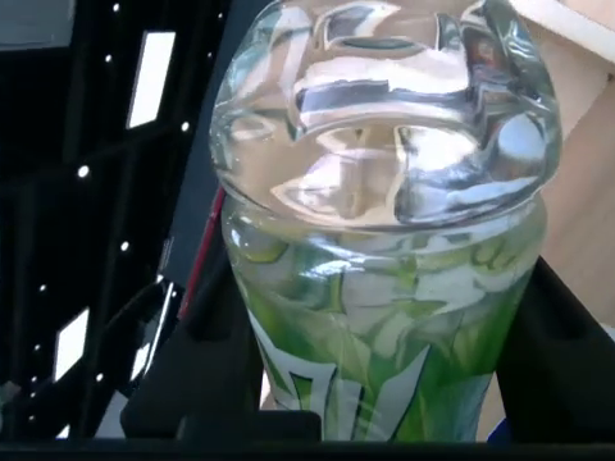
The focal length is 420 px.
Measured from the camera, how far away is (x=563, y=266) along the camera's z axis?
37.0cm

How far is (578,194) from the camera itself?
40.7cm

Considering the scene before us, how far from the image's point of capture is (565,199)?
429 mm

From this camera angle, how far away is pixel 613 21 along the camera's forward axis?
1.133ft
